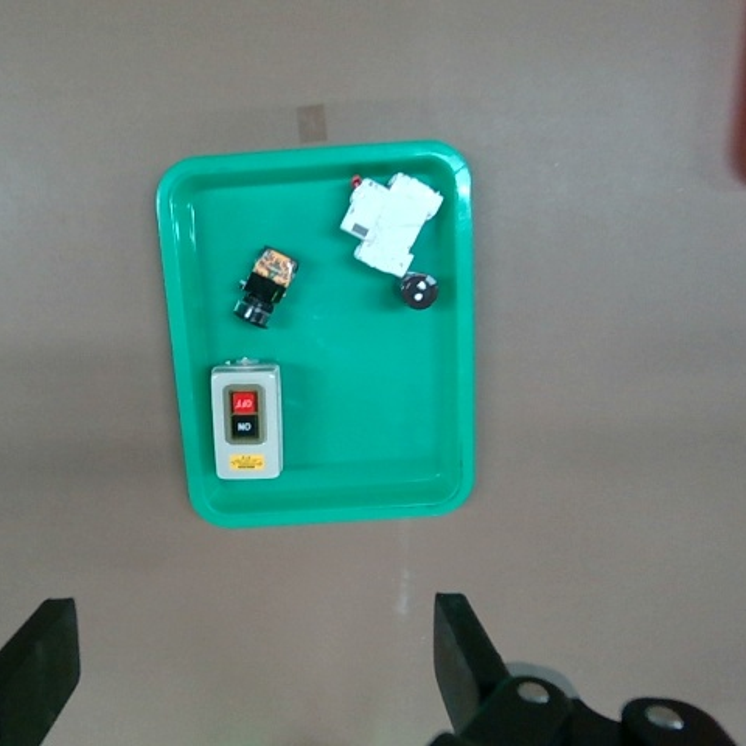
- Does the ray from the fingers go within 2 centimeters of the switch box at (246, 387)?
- no
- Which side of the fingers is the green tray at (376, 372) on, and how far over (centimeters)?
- 8.3 centimeters to the right
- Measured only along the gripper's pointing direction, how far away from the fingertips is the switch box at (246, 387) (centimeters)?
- 34.6 centimeters
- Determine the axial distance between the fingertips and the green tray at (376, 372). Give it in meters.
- 0.397 meters
